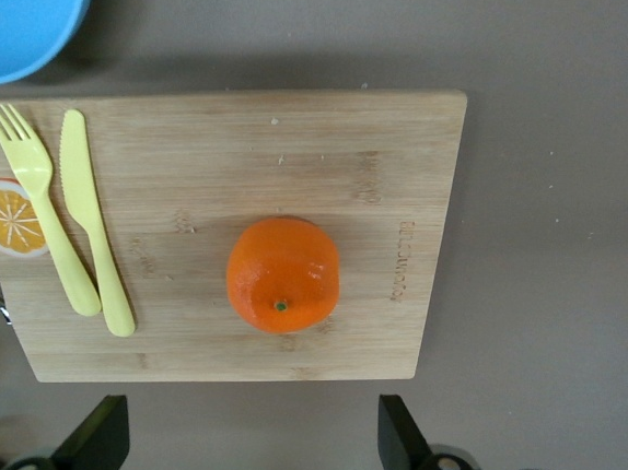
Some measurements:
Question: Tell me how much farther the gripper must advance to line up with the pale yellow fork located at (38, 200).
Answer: 4.6 in.

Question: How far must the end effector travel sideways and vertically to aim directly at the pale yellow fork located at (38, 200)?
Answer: Left by 5.8 in, up by 3.2 in.

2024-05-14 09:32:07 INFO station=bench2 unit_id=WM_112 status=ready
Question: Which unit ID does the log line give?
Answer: The log line gives the unit ID WM_112.

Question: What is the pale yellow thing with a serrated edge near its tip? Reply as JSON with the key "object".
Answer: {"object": "knife"}

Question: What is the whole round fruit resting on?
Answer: A wooden cutting board

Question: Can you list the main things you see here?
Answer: Cutting board, orange, citrus slice, fork, knife, blue round item, gripper fingers

